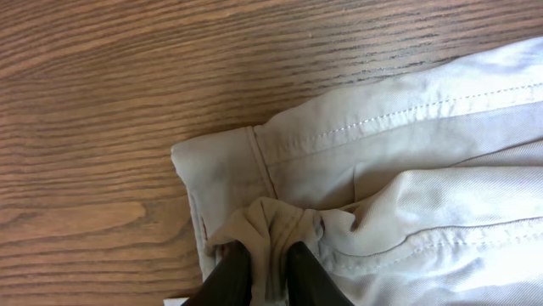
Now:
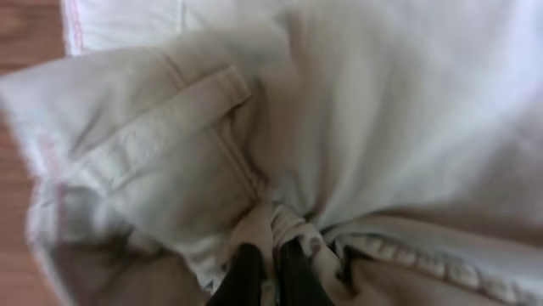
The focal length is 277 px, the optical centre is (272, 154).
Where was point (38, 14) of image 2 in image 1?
[151, 202]
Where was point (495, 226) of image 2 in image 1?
out of view
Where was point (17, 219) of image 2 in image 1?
out of view
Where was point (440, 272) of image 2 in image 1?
out of view
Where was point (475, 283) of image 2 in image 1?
out of view
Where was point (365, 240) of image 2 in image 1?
out of view
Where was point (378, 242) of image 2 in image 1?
out of view
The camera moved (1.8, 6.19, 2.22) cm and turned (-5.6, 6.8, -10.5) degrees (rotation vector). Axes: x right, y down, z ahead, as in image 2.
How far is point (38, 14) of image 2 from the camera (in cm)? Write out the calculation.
Same point in image 1: (151, 202)
Lens distortion: small
With the camera's turn undone = (151, 202) rotated by (5.6, -6.8, 10.5) degrees = (106, 150)
Disparity in y = 150 - 14 = 136 px
Pixels from centre = 150 - 154 = -4 px
Depth = (focal length * move down - pixels from centre * move ahead) / disparity = (277 * 6.19 - (-4) * 2.22) / 136 = (1714.63 - (-8.88)) / 136 = 1723.51 / 136 = 12.7 cm
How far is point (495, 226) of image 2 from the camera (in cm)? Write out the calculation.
Same point in image 1: out of view, so can't triangulate
Depth ≈ 13.2 cm
